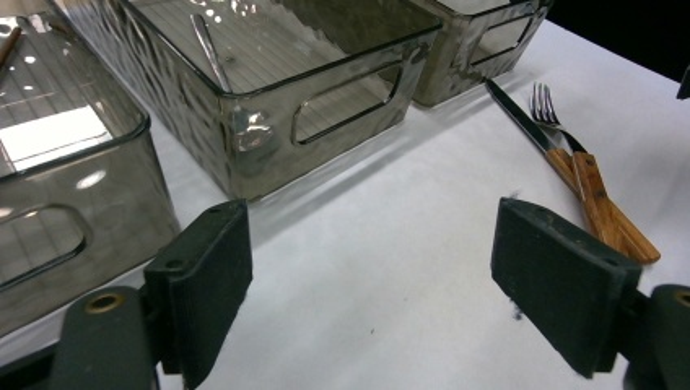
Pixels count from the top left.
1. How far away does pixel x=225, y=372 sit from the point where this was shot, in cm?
15 cm
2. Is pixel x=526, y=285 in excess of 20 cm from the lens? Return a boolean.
false
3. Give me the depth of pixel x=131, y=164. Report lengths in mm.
128 mm
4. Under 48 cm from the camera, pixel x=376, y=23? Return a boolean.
true
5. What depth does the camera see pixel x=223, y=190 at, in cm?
20 cm
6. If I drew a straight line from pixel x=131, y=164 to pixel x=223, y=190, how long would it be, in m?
0.07 m
